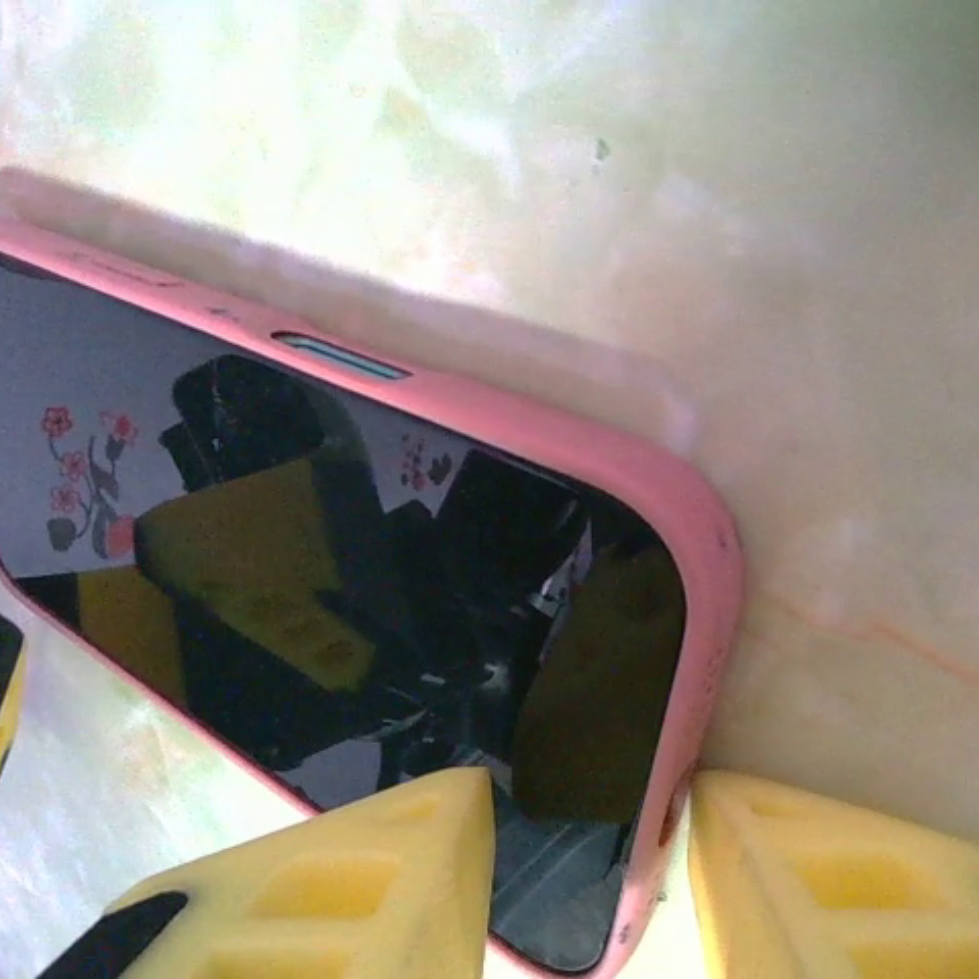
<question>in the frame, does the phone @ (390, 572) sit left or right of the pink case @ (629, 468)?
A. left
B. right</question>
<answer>A</answer>
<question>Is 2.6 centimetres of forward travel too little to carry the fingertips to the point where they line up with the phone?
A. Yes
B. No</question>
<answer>B</answer>
